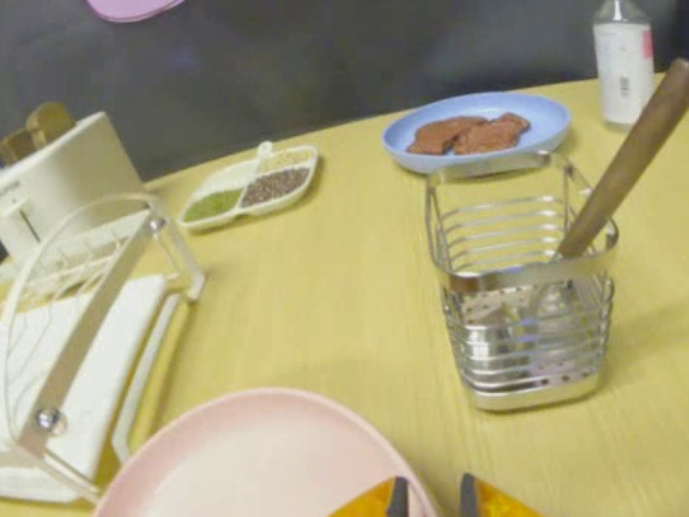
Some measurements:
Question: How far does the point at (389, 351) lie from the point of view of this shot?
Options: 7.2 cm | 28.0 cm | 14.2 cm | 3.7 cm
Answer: 28.0 cm

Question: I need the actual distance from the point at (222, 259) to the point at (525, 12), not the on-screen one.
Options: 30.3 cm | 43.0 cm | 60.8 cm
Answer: 60.8 cm

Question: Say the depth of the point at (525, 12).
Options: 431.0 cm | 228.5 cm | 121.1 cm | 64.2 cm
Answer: 64.2 cm

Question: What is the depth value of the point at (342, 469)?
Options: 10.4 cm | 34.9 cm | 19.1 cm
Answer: 19.1 cm

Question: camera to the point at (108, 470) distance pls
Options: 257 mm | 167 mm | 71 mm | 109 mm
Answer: 257 mm

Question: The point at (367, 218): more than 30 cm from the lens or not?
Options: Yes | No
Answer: Yes

